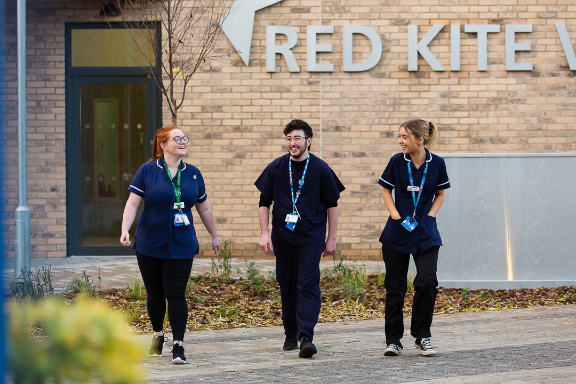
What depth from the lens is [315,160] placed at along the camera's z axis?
1214 cm

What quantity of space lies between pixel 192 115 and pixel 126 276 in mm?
3912

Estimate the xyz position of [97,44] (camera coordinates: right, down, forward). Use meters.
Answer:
(-2.87, -2.22, 23.46)

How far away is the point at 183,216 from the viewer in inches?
442

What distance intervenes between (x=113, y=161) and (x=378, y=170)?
409cm

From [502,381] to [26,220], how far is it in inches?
316

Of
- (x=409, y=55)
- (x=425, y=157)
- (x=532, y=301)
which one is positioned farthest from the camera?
(x=409, y=55)

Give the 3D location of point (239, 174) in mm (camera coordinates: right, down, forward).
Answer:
(-712, -256, 23026)

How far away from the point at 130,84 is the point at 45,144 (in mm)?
1571

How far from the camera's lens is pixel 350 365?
427 inches

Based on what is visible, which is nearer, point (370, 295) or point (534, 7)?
point (370, 295)

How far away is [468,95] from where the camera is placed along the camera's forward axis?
75.3 ft

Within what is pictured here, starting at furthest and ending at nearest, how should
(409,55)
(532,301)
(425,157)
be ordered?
(409,55) → (532,301) → (425,157)

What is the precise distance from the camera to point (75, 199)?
23.6 metres

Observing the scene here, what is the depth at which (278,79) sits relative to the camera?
75.1ft

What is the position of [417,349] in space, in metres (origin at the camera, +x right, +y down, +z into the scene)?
(1.01, 1.22, 12.08)

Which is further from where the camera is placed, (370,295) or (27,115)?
(27,115)

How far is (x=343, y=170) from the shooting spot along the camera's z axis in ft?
75.5

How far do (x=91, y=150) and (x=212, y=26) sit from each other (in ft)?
13.4

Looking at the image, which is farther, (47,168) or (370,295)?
(47,168)

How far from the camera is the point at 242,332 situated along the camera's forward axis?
45.3ft

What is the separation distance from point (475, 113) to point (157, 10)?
533cm

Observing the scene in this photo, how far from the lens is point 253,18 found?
74.5 feet
